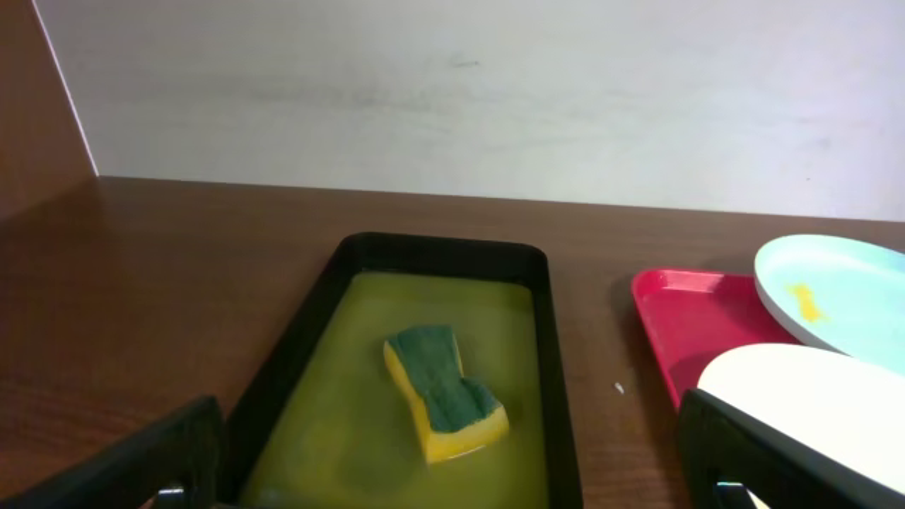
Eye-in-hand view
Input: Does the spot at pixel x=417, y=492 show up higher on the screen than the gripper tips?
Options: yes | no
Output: no
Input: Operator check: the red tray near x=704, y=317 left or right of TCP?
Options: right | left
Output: right
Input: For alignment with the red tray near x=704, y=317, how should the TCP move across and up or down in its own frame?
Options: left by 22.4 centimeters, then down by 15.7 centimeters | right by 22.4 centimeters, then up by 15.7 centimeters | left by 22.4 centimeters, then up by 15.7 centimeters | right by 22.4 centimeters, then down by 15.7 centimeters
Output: right by 22.4 centimeters, then down by 15.7 centimeters
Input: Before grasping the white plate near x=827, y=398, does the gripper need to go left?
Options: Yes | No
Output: No
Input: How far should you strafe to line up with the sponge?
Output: right by 0.2 centimeters
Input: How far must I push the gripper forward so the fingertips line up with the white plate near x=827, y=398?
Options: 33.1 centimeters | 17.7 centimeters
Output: 17.7 centimeters
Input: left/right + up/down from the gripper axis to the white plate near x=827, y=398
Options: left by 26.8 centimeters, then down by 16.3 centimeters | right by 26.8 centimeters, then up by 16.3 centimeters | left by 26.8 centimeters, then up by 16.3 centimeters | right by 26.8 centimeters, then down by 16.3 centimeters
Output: right by 26.8 centimeters, then down by 16.3 centimeters
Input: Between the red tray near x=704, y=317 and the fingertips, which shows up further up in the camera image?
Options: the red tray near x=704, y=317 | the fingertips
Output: the red tray near x=704, y=317
